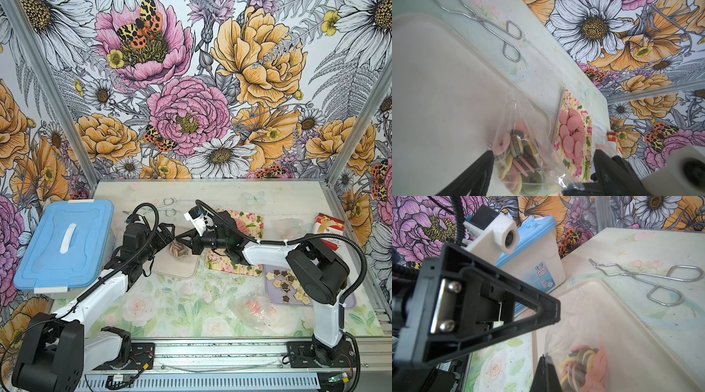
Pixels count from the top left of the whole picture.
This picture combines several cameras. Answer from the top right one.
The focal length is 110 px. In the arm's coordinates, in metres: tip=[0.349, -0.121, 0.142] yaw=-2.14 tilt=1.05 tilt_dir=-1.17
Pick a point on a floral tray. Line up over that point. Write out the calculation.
Floral tray: pixel (586, 152)
Where the gripper would land: (488, 146)
Gap right in the picture ≈ 0.359 m
Gap up in the picture ≈ -0.043 m
Picture right, in the arm's axes = (cos(yaw), sin(yaw)) = (cos(-2.14), sin(-2.14)) = (-0.539, -0.842)
Picture up, in the arm's axes = (-sin(yaw), cos(yaw)) = (0.842, -0.539)
Move = gap right × picture right + gap up × picture up = 0.359 × (-0.539, -0.842) + (-0.043) × (0.842, -0.539) = (-0.230, -0.279) m
Target = tip + move = (0.349, -0.121) + (-0.230, -0.279) = (0.119, -0.400) m
Distance to move = √((-0.230)² + (-0.279)²) = 0.362 m
Lined up to begin with (within 0.02 m)? 0.362 ≥ 0.02, so no
